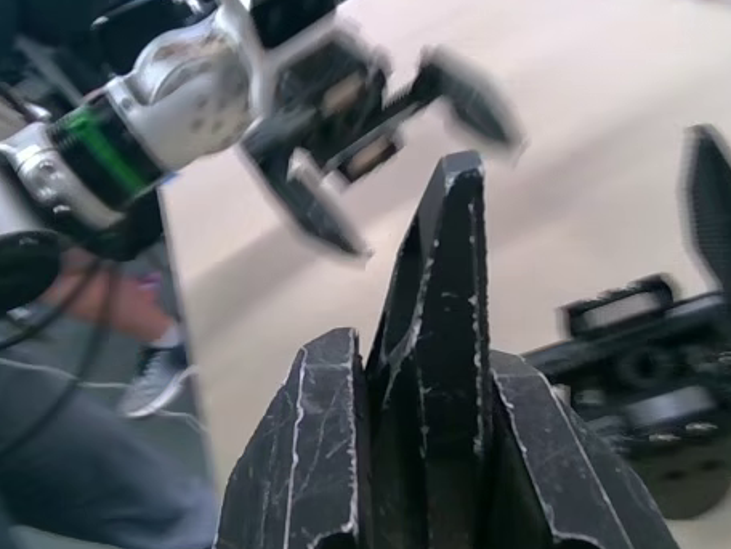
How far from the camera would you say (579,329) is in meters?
0.191

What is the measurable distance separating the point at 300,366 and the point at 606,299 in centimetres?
14.2

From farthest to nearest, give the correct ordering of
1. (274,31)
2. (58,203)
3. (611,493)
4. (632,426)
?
(58,203) → (274,31) → (632,426) → (611,493)

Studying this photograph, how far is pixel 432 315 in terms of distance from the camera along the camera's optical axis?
0.068 m

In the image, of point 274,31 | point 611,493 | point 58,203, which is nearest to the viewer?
point 611,493

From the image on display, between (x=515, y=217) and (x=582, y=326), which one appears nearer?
(x=582, y=326)

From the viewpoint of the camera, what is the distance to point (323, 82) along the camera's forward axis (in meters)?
0.293

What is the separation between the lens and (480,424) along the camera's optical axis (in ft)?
0.224

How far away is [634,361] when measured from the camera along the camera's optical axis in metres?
0.182

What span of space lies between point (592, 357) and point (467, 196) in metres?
0.134

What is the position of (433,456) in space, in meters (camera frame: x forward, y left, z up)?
(0.068, -0.007, -0.020)

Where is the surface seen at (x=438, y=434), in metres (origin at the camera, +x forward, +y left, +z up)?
(0.068, -0.008, -0.017)

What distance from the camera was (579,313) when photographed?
19.4cm

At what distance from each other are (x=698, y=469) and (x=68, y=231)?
314mm

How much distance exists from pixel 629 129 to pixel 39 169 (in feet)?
1.059

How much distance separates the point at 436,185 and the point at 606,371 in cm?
13.6

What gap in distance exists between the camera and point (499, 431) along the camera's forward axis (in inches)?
2.81

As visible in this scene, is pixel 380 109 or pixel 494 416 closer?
pixel 494 416

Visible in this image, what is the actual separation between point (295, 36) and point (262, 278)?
17.3cm

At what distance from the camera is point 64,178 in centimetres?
33.3

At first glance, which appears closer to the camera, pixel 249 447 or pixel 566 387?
pixel 249 447

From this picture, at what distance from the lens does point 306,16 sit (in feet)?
0.892

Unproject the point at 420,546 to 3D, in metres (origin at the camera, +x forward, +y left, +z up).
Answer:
(0.073, -0.006, -0.032)
